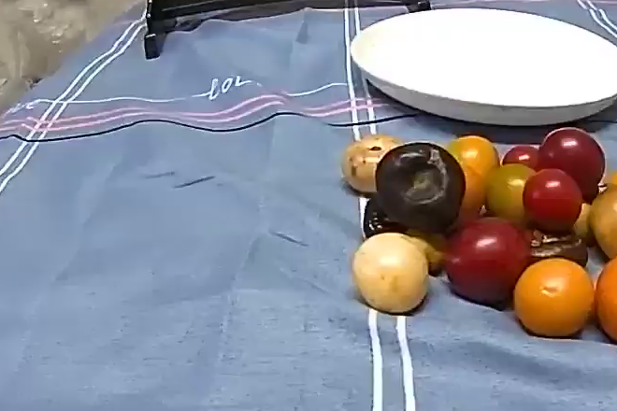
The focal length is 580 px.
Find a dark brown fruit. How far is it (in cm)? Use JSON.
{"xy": [419, 188], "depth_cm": 28.9}
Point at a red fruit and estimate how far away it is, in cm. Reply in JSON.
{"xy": [487, 259], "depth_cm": 26.7}
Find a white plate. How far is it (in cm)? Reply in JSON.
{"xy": [490, 65], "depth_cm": 52.1}
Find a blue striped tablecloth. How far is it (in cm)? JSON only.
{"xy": [176, 322], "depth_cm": 28.2}
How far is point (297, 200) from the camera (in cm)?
35.8
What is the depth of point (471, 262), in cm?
26.9
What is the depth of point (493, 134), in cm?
42.2
